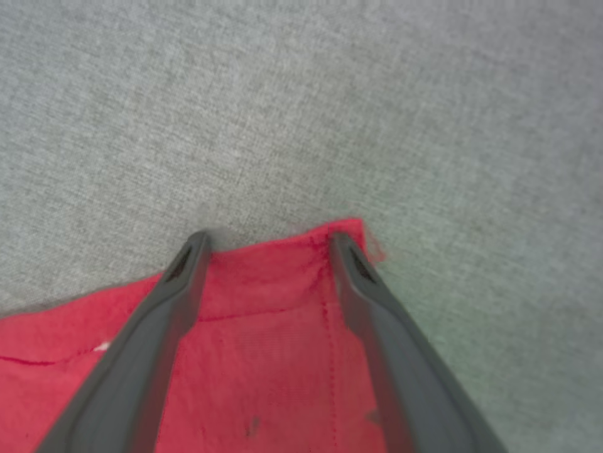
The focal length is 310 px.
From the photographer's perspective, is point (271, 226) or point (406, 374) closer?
point (406, 374)

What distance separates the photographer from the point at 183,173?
3.57 inches

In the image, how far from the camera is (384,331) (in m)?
0.074

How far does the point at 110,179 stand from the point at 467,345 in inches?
5.07

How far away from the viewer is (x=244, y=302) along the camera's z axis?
9.8 cm

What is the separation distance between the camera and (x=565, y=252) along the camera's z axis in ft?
0.357

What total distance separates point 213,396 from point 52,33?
0.413 ft

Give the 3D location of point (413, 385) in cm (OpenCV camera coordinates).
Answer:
(2.3, 3.2, 6.4)

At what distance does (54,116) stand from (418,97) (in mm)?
112

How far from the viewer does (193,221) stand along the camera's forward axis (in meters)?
0.093

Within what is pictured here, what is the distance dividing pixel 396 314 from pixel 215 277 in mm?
54

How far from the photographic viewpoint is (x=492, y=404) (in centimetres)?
11.3

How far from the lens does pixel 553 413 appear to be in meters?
0.118

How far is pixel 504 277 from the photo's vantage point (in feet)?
0.351

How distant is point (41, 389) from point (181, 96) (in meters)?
0.107

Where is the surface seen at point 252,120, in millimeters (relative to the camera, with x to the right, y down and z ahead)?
(-15, -32, 91)

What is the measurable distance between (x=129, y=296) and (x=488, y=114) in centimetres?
12.7

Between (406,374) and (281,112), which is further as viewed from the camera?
(281,112)

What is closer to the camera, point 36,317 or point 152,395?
point 152,395

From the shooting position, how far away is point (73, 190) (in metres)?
0.087

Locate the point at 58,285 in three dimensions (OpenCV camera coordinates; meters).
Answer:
(-0.080, 0.020, 0.091)
